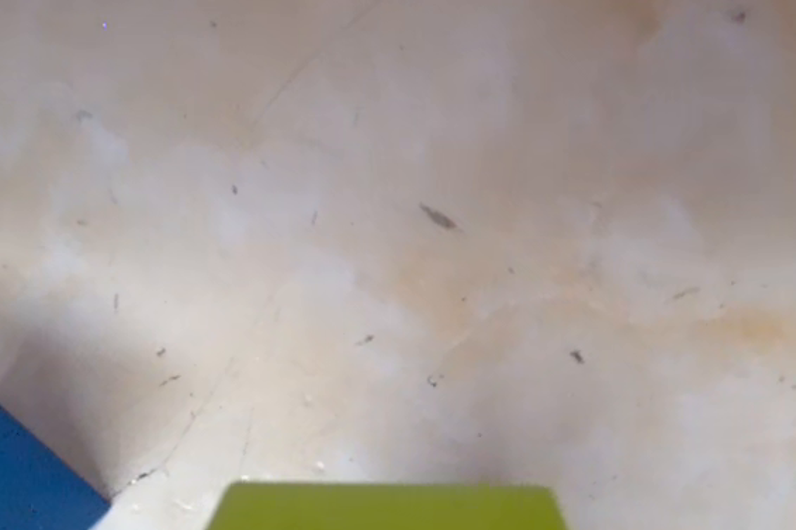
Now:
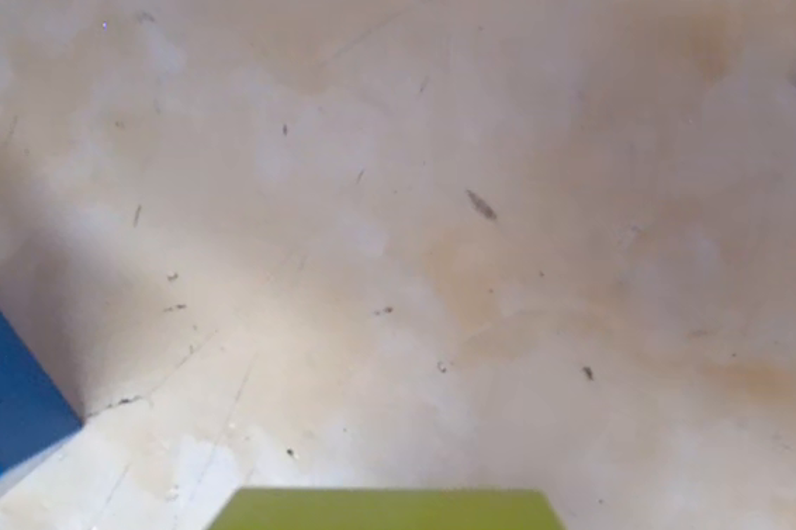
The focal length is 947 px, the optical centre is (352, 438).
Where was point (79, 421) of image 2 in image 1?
[105, 502]
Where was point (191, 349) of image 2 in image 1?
[192, 414]
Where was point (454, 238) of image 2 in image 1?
[418, 255]
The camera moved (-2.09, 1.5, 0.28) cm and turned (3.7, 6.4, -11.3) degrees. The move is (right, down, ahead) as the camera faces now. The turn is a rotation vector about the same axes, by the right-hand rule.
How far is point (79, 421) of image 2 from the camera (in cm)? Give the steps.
Same point in image 1: (105, 502)
Lens distortion: small
With the camera's turn undone = (105, 502) rotated by (-3.7, -6.4, 11.3) degrees = (-27, 504)
Parallax in x = -27 - 79 = -106 px
Pixels from centre = -27 - 352 = -379 px
Depth = (focal length × move right - pixels from centre × move ahead) / parallax = (947 × (-2.09) - (-379) × 0.28) / (-106) = (-1979.23 - (-106.12)) / (-106) = -1873.11 / (-106) = 17.7 cm
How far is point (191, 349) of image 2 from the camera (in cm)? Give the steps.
Same point in image 1: (192, 414)
Lens distortion: small
With the camera's turn undone = (192, 414) rotated by (-3.7, -6.4, 11.3) degrees = (83, 433)
Parallax in x = 83 - 191 = -108 px
Pixels from centre = 83 - 352 = -269 px
Depth = (focal length × move right - pixels from centre × move ahead) / parallax = (947 × (-2.09) - (-269) × 0.28) / (-108) = (-1979.23 - (-75.32)) / (-108) = -1903.91 / (-108) = 17.6 cm
